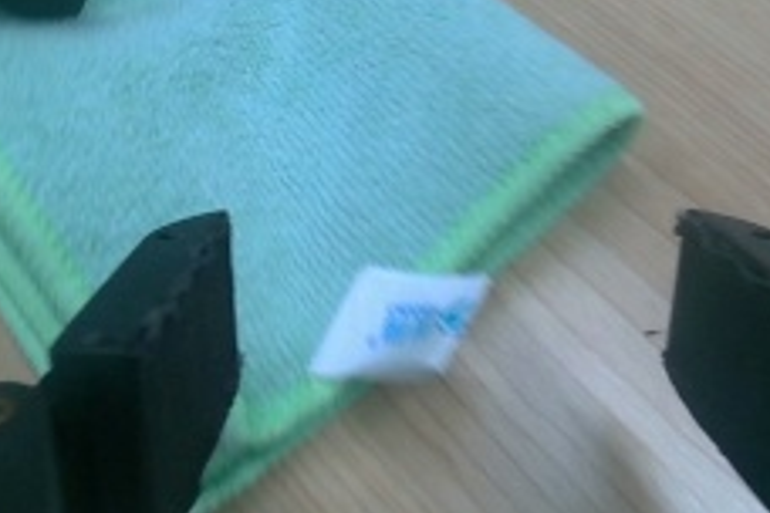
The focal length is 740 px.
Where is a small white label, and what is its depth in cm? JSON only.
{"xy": [400, 329], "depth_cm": 13.5}
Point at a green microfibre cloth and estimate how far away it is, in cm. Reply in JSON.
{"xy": [288, 82], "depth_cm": 16.6}
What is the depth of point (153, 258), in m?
0.085
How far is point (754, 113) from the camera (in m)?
0.164
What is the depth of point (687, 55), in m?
0.175
